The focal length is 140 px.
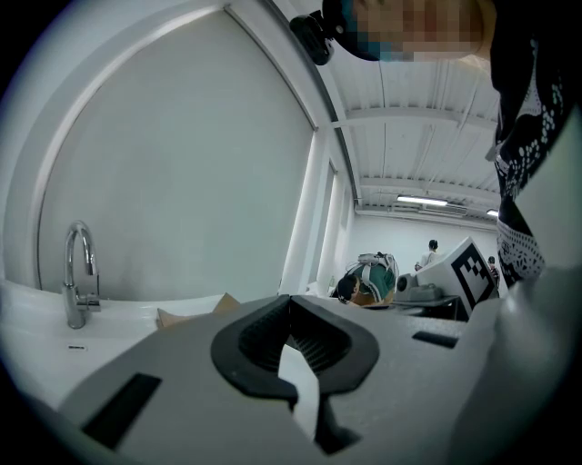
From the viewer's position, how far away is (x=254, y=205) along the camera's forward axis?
2.844 feet

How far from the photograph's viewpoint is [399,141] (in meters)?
1.48

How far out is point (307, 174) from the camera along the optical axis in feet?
4.43

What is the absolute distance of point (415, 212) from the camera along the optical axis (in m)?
2.80

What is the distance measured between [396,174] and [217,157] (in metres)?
3.02

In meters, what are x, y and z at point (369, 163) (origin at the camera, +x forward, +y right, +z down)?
(2.169, 1.436, -1.225)

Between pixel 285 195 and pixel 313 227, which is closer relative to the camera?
pixel 285 195

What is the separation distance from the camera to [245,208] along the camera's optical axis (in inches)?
31.79

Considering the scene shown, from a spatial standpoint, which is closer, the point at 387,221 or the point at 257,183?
the point at 257,183

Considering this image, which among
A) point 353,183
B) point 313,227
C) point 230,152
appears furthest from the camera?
point 353,183

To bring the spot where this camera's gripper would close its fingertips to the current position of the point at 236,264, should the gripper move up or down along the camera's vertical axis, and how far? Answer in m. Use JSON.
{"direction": "down", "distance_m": 0.161}

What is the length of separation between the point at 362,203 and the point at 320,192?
2711 mm

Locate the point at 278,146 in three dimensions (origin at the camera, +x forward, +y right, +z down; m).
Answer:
(0.959, -0.094, -0.649)

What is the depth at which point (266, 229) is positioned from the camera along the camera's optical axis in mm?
1010

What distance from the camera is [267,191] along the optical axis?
95.0 centimetres

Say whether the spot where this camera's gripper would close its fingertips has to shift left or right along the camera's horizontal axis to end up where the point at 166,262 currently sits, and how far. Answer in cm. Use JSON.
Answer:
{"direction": "left", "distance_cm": 54.2}

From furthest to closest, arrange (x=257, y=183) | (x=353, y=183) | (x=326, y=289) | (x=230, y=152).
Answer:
(x=353, y=183), (x=326, y=289), (x=257, y=183), (x=230, y=152)

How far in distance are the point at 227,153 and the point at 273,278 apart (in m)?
1.01

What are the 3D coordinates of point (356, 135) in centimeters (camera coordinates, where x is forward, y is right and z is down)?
(165.8, 96.1, -139.0)

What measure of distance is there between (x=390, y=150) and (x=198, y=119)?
8.104 ft

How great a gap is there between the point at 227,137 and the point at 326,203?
1715 millimetres

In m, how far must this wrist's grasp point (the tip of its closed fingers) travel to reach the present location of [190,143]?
0.72

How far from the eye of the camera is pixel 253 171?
2.649ft

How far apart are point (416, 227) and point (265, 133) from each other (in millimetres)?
4019

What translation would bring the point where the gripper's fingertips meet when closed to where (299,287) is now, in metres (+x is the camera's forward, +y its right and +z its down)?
(1.108, 0.073, 0.473)

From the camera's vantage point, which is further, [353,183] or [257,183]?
[353,183]

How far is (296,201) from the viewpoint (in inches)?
50.81
